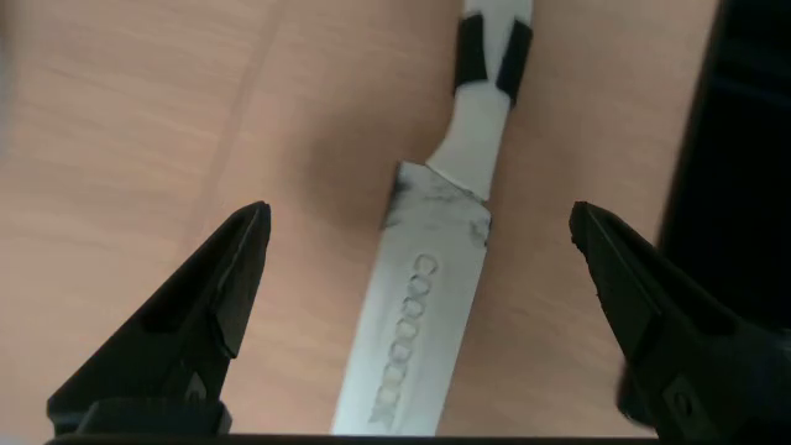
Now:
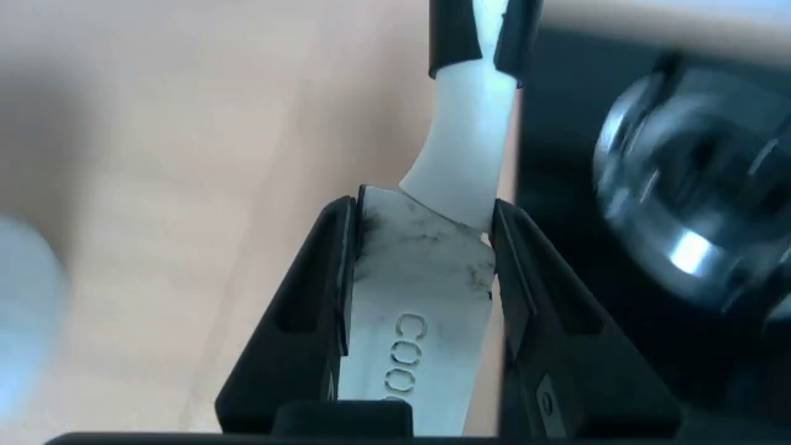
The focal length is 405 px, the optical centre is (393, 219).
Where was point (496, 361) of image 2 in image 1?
hidden
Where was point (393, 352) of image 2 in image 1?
moved
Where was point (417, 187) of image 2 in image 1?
moved
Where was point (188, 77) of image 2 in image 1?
out of view
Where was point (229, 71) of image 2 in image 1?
out of view
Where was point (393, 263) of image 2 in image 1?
moved
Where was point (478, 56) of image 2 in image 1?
moved
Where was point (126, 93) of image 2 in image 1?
out of view
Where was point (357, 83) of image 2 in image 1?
out of view
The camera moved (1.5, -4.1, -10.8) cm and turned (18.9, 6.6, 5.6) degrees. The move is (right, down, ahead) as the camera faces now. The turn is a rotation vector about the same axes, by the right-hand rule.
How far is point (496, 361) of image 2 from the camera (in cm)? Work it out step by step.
Same point in image 1: hidden, so can't triangulate
Depth by eye ≈ 27.7 cm
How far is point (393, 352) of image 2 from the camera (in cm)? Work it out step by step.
Same point in image 1: it moved, so can't triangulate
Depth by eye ≈ 12.7 cm
